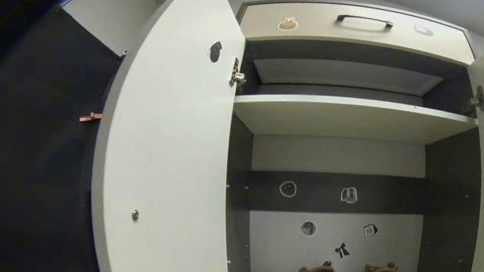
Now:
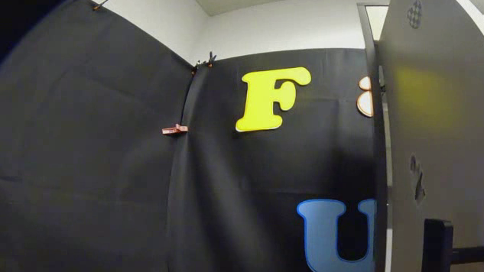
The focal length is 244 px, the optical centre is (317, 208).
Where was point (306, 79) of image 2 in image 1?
hidden
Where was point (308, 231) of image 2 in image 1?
hidden
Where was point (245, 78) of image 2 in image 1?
hidden
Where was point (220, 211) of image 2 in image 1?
hidden
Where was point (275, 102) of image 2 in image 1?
hidden
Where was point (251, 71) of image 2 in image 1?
hidden
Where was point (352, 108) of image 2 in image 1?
hidden
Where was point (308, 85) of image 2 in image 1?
hidden
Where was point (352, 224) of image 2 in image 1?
hidden
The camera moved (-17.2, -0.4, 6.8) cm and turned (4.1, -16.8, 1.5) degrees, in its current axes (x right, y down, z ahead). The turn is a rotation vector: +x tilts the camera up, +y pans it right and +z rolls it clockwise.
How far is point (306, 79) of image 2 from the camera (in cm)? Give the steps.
Match in image 1: hidden, so can't triangulate
Depth ~ 84.8 cm
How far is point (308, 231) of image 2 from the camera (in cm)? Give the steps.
Match in image 1: hidden, so can't triangulate
Depth ~ 85.0 cm
